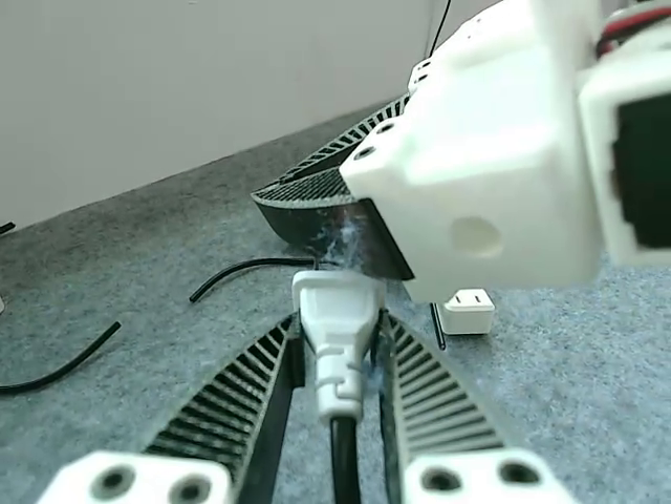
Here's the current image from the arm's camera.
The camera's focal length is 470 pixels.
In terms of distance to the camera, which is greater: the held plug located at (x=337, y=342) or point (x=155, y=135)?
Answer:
point (x=155, y=135)
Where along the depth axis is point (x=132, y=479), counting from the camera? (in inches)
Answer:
2.8
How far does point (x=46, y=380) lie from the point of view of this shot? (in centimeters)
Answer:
27.0
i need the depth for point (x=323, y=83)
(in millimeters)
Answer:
562
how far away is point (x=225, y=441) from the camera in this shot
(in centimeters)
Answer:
8.5
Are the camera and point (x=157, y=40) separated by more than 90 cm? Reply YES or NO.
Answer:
NO
